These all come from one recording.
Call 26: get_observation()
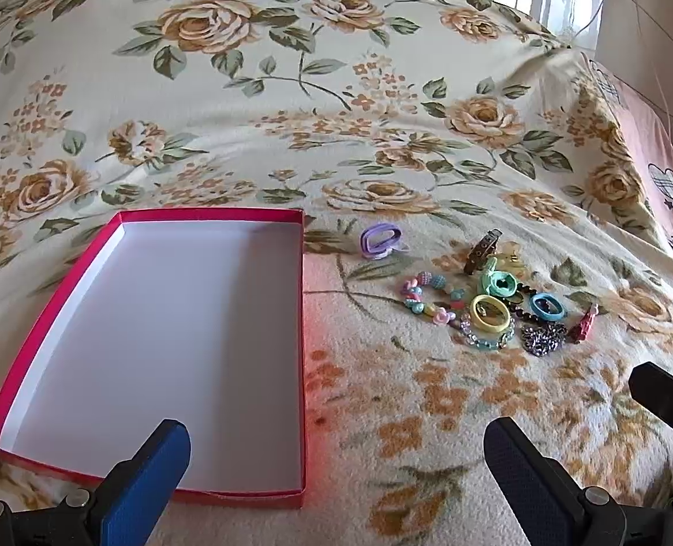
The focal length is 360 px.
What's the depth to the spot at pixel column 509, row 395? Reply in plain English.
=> Close to 214 mm.
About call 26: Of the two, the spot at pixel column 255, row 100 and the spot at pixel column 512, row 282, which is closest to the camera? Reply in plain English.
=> The nearer one is the spot at pixel column 512, row 282.
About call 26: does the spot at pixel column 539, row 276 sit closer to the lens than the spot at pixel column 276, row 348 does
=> No
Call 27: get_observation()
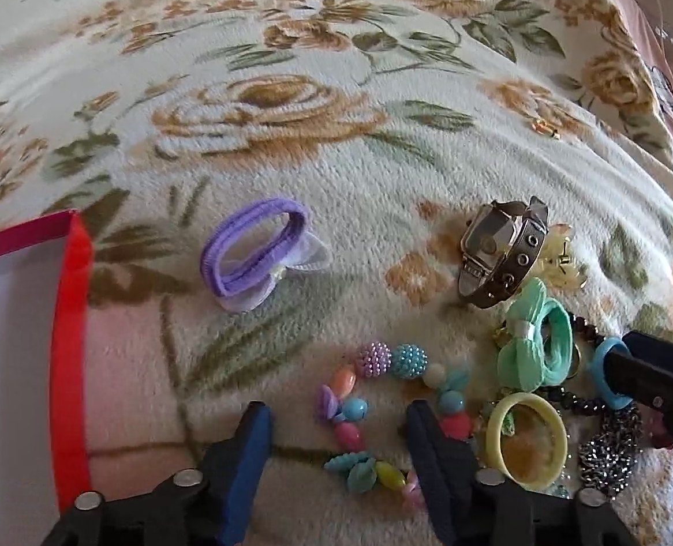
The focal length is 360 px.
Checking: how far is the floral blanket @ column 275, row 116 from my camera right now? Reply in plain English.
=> The depth is 207 mm.
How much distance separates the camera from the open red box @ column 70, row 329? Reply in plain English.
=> Its depth is about 107 mm.
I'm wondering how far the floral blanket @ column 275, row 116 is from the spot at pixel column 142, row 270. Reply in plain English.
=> 124 mm or so.
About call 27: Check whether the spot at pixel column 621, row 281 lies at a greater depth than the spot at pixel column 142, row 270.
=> Yes
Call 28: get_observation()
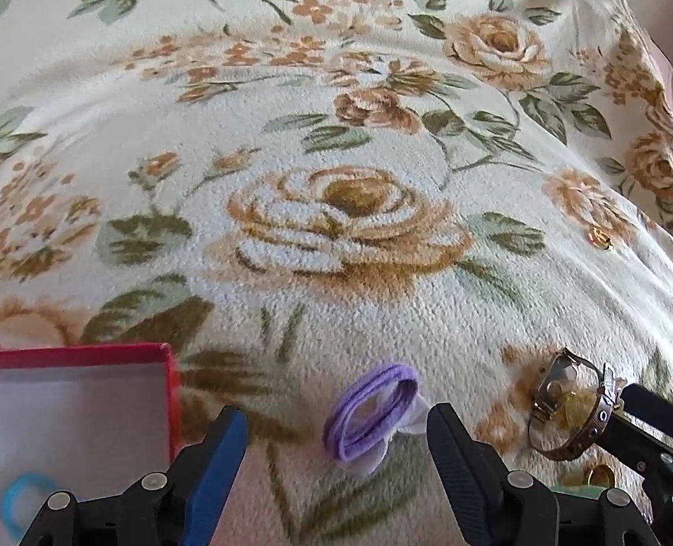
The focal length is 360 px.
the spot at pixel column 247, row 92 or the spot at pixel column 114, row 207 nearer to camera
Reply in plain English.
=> The spot at pixel column 114, row 207, I think.
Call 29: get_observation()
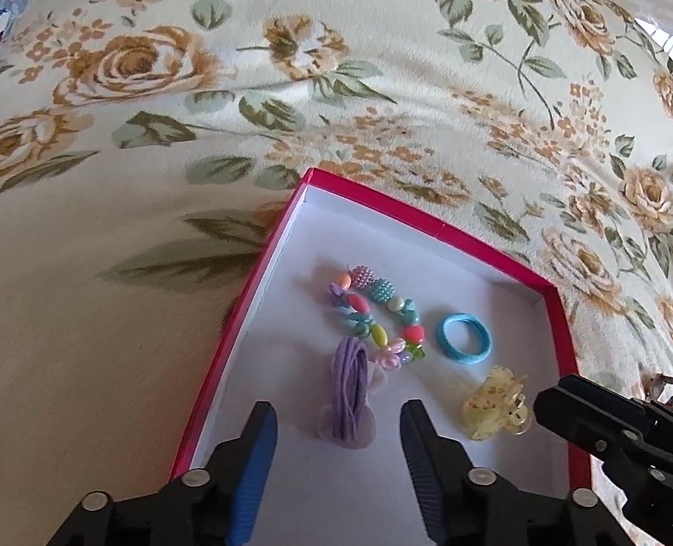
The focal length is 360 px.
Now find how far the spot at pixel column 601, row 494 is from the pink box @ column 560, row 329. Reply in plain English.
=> I get 131 mm.
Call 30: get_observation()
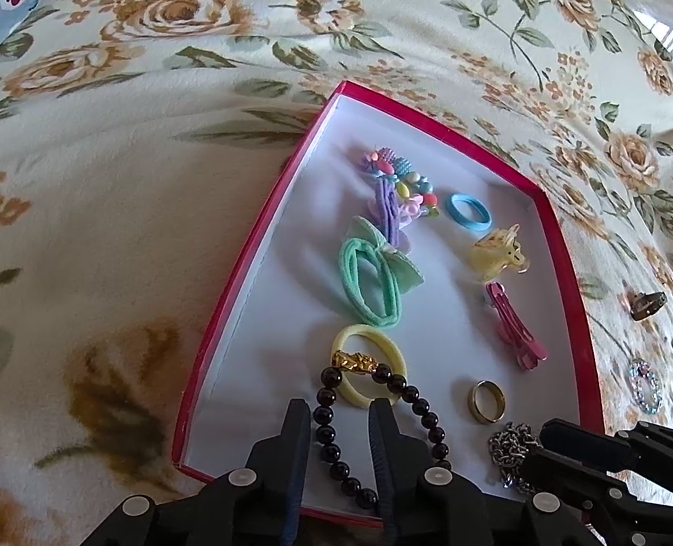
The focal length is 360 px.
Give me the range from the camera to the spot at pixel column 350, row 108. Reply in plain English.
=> The depth is 280 mm.
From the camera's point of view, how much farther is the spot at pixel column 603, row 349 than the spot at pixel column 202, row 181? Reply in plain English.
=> 46 mm farther.
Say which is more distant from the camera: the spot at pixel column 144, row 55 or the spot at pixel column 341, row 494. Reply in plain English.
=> It's the spot at pixel column 144, row 55.
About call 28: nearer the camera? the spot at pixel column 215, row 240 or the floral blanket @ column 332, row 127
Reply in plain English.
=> The spot at pixel column 215, row 240 is the nearer one.
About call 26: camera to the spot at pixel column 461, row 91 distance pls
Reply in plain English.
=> It's about 667 mm away.
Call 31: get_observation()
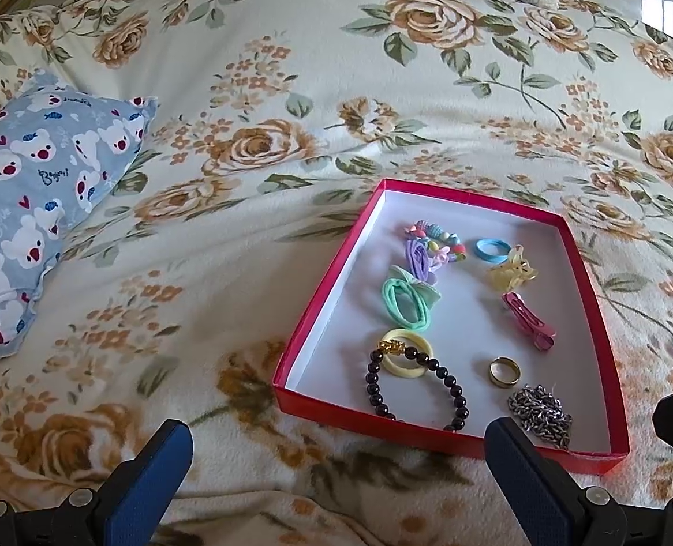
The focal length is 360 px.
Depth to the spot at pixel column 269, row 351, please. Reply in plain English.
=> Its depth is about 238 mm.
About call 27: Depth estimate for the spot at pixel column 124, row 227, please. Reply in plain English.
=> I'd say 158 mm.
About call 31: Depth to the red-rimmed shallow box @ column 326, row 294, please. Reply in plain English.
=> Roughly 258 mm from the viewpoint.
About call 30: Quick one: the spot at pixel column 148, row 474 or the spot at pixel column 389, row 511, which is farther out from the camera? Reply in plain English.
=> My answer is the spot at pixel column 148, row 474.
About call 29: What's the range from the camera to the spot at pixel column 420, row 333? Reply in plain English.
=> Maybe 200 mm.
